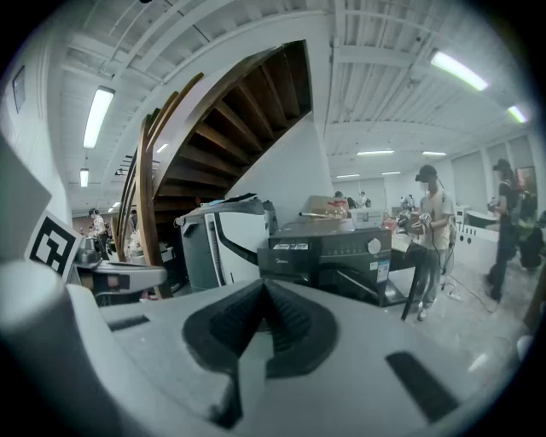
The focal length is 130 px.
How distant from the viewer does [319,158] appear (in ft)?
6.015

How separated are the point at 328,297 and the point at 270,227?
1.488 metres

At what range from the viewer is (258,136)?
1.638 metres

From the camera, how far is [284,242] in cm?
60.0

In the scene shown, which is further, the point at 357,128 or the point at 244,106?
the point at 357,128

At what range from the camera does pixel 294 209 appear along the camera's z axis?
1.959 m

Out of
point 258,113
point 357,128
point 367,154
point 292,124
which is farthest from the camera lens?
point 367,154

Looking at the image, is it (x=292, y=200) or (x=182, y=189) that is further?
(x=292, y=200)

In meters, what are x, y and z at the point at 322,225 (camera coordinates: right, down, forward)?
(0.328, 0.049, 0.763)

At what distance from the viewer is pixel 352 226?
615 mm

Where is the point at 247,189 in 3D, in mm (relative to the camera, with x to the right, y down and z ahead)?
(-344, -467, 2039)

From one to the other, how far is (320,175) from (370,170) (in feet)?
12.200

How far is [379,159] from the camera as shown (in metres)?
3.376

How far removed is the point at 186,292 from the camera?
4.887 ft

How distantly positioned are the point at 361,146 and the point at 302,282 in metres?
4.250

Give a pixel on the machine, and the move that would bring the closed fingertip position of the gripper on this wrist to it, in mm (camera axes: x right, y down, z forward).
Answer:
(333, 255), offset (290, 112, 409)

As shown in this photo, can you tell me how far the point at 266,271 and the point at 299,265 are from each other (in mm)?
134

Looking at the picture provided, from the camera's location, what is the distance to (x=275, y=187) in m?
1.969
